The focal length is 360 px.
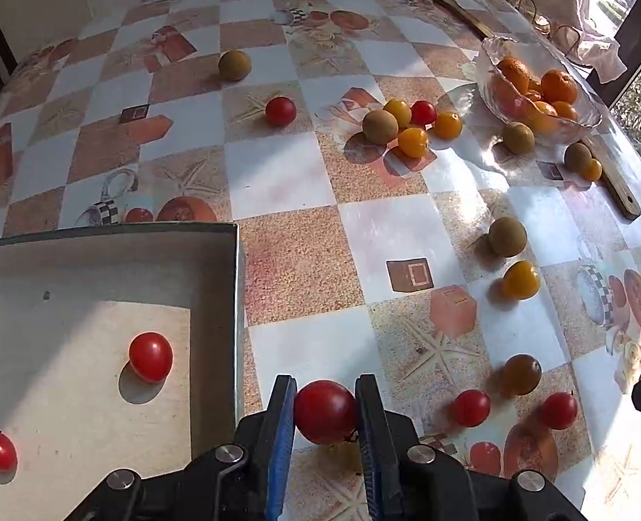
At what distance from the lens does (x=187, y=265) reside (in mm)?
193

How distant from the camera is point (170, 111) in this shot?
0.833ft

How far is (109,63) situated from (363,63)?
262 millimetres

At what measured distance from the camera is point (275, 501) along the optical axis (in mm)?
66

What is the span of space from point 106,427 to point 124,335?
0.169 ft

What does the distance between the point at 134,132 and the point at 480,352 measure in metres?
0.288

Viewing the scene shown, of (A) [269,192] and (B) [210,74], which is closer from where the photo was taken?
(A) [269,192]

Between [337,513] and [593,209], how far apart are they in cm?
30.5

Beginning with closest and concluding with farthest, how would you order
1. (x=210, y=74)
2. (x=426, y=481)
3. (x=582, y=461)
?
(x=426, y=481)
(x=582, y=461)
(x=210, y=74)

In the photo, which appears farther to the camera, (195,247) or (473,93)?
(473,93)

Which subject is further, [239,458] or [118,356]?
[118,356]

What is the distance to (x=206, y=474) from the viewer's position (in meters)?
0.067

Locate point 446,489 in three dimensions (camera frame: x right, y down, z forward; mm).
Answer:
(27, 48, 61)

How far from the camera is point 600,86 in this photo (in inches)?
24.32

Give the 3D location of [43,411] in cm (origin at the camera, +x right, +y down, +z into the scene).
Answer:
(-16.0, 8.2, 14.6)

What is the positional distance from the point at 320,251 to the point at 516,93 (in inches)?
7.91

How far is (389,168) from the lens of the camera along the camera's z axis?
23.8 cm

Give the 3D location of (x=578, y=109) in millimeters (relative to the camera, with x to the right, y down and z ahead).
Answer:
(250, -156, 263)

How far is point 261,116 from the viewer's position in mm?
253

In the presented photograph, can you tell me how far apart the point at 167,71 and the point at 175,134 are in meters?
0.097

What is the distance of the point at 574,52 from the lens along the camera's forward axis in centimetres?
54.6

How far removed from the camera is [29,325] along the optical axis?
168 millimetres

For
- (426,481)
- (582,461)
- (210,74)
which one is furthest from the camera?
(210,74)
